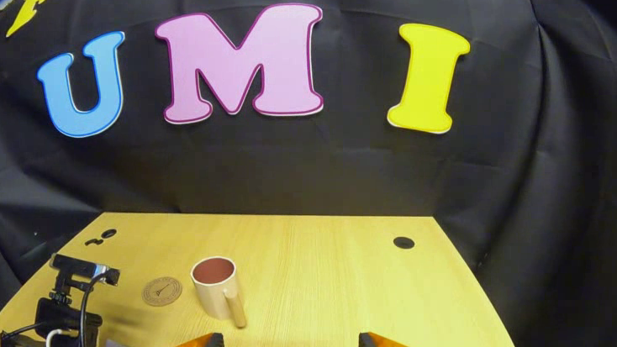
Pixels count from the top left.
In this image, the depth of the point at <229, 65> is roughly 52.5 centimeters.
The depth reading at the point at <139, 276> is 47.3 centimeters.
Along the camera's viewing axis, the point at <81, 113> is 51.7 centimeters out.
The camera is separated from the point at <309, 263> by 53.3 centimeters.
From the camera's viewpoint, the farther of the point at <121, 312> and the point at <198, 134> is the point at <198, 134>.
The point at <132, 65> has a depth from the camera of 49.3 centimeters.
